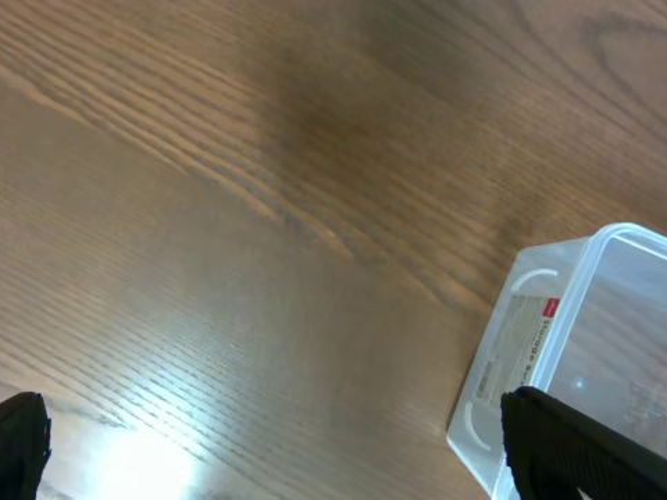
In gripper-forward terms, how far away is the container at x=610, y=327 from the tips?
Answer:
Approx. 0.220 m.
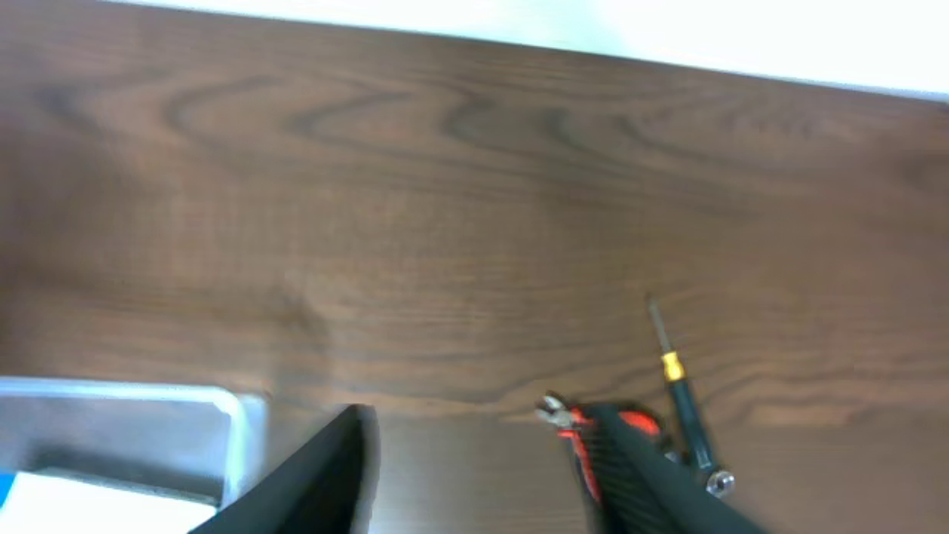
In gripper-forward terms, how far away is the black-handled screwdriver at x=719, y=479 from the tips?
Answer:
Approx. 0.224 m.
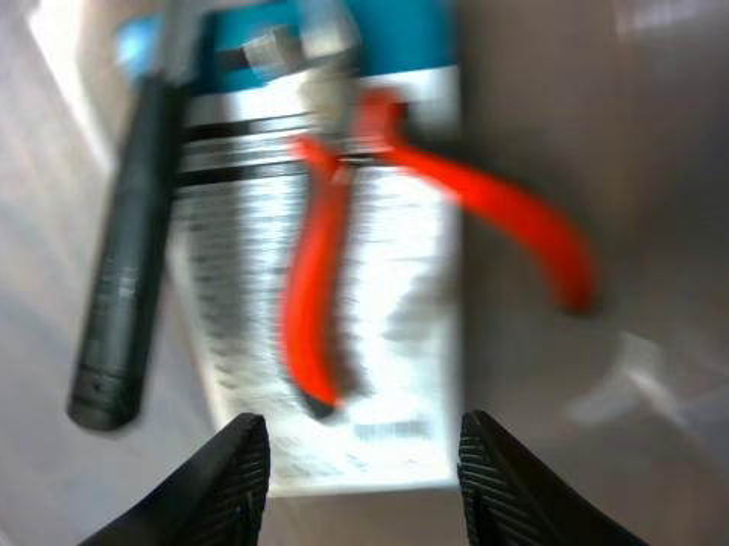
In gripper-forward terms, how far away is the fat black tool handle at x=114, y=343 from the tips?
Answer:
Approx. 0.031 m.
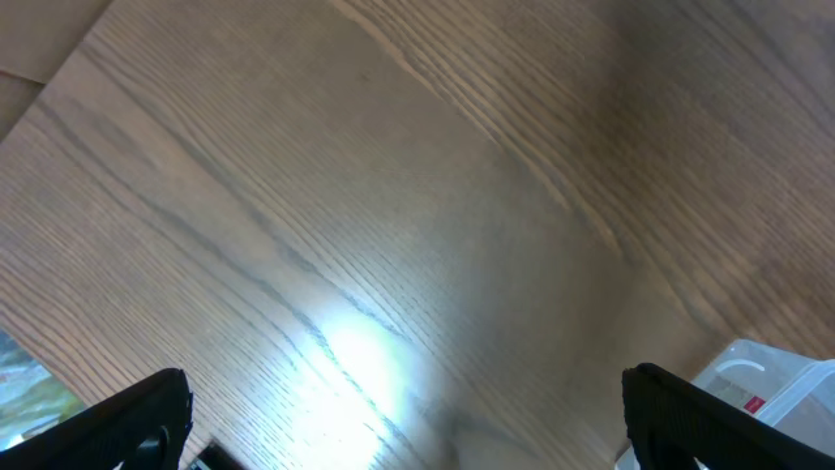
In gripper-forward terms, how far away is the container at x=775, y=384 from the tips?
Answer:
Approx. 0.147 m.
